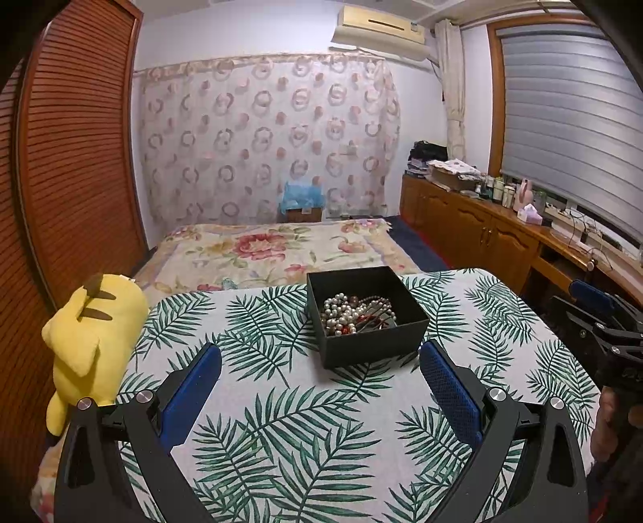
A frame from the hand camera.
Operator: Range to the spot at (400, 71), in m? Roughly is fine. Tell me briefly.
Robot: About 1.6 meters from the camera.
Operator: So how much further back is the spot at (386, 129) than the spot at (373, 393), then, in m? Roughly is fine. Answer in a sentence.
Robot: The spot at (386, 129) is farther by 1.6 meters.
Operator: Camera distance of the spot at (303, 99), in m? Roughly is fine. Tell me briefly.
Robot: About 1.7 meters from the camera.
Operator: Find the distance between the spot at (370, 365) and the camera. [m] Roughly is fine. Tell me briefly.
Robot: 0.3 meters.
Operator: Find the distance between the spot at (458, 198) and the camera. [m] Roughly is fine. Tell me briefly.
Robot: Roughly 1.5 meters.
Operator: how far the spot at (406, 478) from the spot at (373, 393)
[m] Roughly is fine. Tell me briefly.
Robot: Just about 0.1 meters.
Operator: Quick check: how far is the spot at (400, 71) from the spot at (370, 365), in m? Roughly is fine. Answer in a sentence.
Robot: It's about 2.5 meters.
